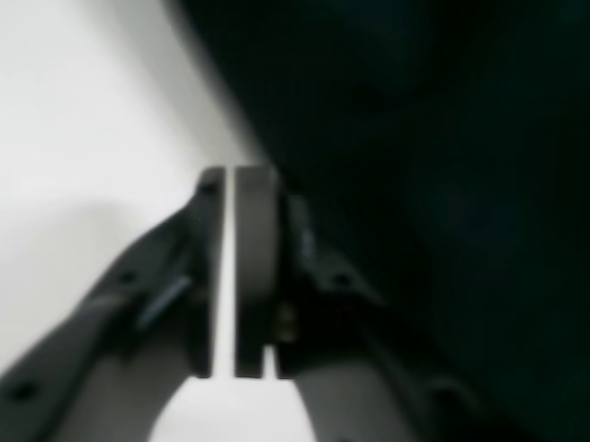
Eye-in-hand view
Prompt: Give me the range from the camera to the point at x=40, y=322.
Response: 18.1 cm.

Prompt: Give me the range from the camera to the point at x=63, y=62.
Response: 16.3 cm.

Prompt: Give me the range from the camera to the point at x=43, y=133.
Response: 16.8 cm.

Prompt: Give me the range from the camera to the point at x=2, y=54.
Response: 16.5 cm.

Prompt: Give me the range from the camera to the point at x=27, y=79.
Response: 16.5 cm.

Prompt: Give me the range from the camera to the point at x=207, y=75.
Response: 15.6 cm.

